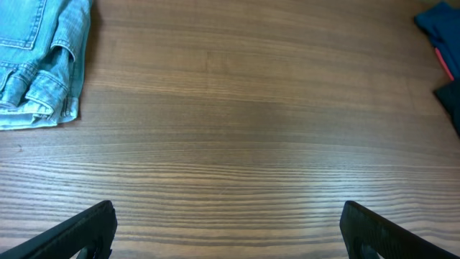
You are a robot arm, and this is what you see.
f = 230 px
From the wrist camera view, is the denim at (44, 24) on the gripper's left side?
a: Yes b: No
a: Yes
Self-check: in my camera frame, up or down to aim at the denim at (44, 24)?
a: up b: down
a: up
